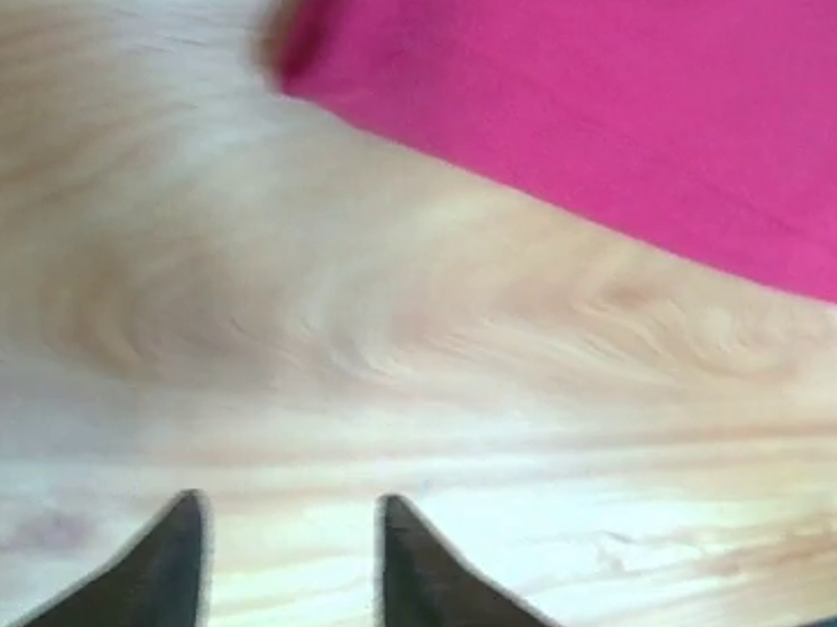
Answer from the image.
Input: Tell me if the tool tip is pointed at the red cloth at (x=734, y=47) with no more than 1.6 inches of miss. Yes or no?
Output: No
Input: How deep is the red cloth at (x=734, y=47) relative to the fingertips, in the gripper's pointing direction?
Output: 2.6 inches
